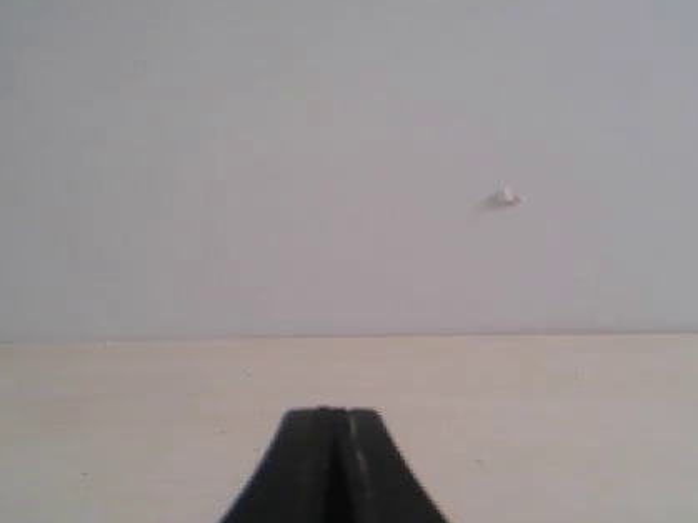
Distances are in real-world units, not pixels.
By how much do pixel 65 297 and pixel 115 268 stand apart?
0.05 metres

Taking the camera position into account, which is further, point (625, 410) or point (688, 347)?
point (688, 347)

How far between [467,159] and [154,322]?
0.29 metres

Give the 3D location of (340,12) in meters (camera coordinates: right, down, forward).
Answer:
(-0.006, -0.174, 0.570)

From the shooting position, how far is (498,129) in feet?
1.99

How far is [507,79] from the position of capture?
590mm

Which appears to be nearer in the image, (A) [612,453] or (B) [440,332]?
(A) [612,453]

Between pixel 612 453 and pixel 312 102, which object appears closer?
pixel 612 453

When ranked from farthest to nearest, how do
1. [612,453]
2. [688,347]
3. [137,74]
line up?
[688,347]
[137,74]
[612,453]

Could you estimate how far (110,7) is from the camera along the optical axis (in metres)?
0.57

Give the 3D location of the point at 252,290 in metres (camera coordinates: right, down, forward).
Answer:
(-0.079, 0.024, 0.668)

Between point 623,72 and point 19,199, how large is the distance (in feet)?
1.52

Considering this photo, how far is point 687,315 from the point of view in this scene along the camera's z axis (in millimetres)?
672

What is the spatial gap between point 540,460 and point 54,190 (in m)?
0.41

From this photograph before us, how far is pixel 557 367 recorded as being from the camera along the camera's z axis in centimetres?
63.0

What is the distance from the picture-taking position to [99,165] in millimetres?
623

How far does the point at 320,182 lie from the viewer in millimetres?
626

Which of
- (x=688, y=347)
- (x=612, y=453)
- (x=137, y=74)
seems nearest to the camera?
(x=612, y=453)

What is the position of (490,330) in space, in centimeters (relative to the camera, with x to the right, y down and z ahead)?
(11.7, 5.7, 68.2)

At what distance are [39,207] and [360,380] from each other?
0.935ft

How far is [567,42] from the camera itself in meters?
0.58

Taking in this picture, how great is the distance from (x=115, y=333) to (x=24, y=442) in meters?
0.15

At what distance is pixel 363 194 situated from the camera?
63.0 centimetres
